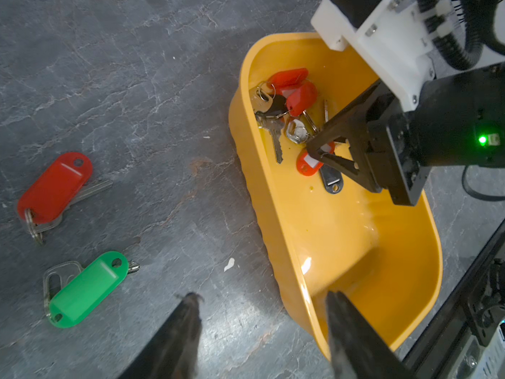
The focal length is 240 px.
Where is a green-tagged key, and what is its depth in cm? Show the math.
Position in the image: (75, 301)
Endpoints: (77, 275), (101, 301)
Apparent size = √((101 − 77)² + (301 − 275)²) = 35 px
True size ≈ 2.2 cm
Distance = focal length × true size ÷ apparent size = 240 × 2.2 ÷ 35 = 15.1 cm
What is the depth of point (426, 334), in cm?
30.0
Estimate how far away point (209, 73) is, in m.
0.23
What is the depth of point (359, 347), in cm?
6.6
